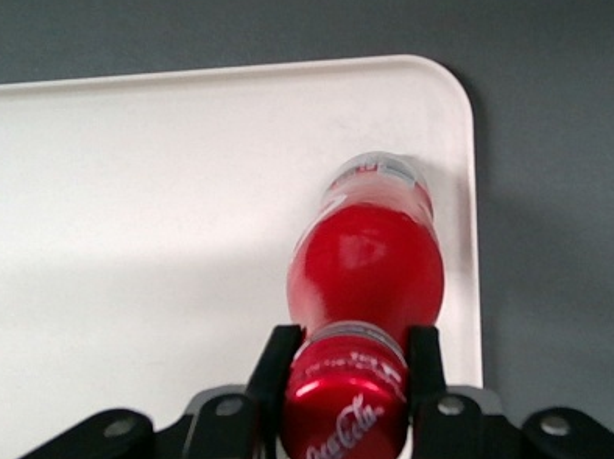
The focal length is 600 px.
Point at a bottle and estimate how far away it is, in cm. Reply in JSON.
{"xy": [365, 274], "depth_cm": 15.6}
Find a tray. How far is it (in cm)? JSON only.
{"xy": [88, 235], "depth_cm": 33.9}
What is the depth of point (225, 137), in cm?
32.4
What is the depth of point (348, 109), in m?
0.311
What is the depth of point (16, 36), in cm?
34.5
